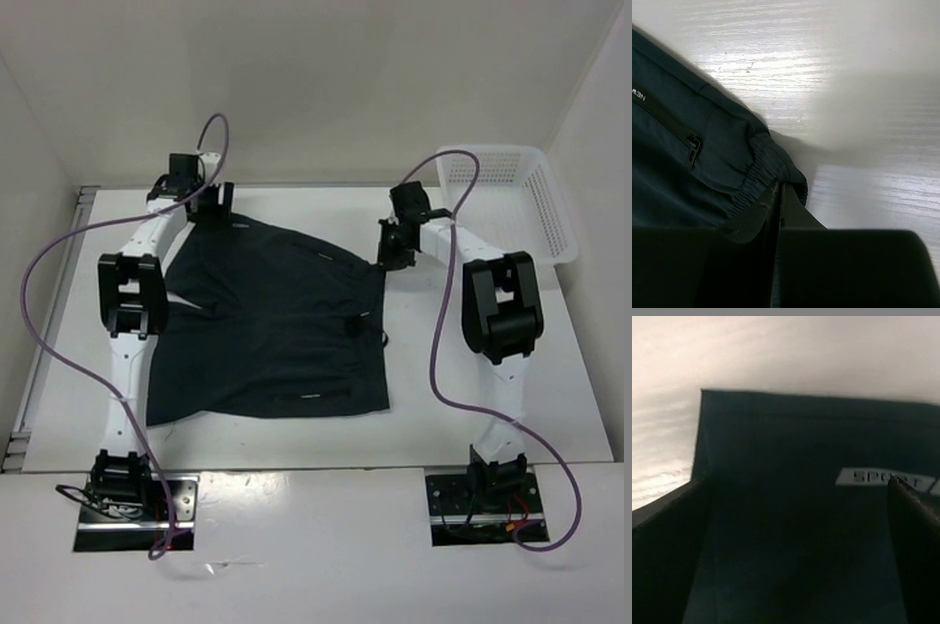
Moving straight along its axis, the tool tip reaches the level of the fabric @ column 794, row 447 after 8 millimeters.
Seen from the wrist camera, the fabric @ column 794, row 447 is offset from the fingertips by 1 millimeter to the left.
